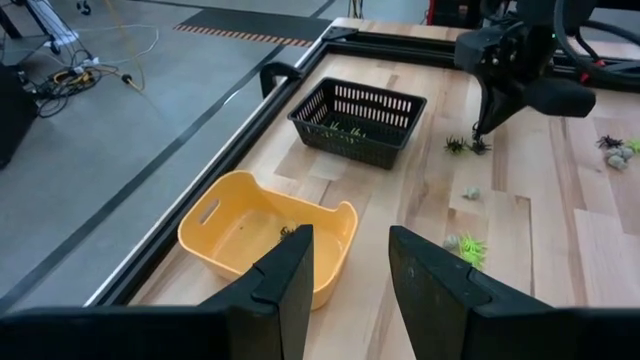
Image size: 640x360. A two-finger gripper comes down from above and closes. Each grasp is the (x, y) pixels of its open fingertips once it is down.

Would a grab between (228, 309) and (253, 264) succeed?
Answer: Yes

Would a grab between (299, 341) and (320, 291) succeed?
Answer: No

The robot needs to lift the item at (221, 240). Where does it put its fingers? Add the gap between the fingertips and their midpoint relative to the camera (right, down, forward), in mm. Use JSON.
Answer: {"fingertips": [[279, 237], [309, 199]], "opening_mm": 59, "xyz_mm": [-31, 39, 360]}

